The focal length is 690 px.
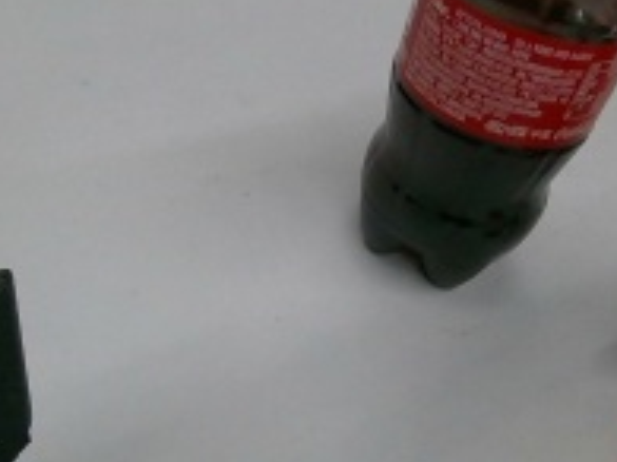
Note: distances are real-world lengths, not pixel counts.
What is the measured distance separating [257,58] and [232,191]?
0.085m

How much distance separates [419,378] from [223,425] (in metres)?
0.063

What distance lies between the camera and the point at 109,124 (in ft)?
0.867

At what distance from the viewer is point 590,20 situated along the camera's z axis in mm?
173

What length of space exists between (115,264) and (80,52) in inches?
4.53

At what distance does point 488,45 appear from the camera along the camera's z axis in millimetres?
179

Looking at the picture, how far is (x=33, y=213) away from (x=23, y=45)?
95mm

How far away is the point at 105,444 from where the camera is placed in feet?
0.587

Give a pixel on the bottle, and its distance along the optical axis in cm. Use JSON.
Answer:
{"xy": [498, 83], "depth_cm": 18.3}

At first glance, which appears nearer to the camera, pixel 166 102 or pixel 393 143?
pixel 393 143

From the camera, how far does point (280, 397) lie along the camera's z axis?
0.198 m

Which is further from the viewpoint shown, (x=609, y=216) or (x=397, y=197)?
(x=609, y=216)

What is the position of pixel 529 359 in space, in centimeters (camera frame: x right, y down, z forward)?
(7.3, 4.2, 22.3)

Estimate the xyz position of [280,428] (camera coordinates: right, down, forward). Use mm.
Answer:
(-8, 56, 190)

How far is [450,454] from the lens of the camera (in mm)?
194

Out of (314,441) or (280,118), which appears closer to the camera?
(314,441)

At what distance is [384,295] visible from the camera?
0.755ft

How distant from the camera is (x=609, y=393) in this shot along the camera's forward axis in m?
0.219
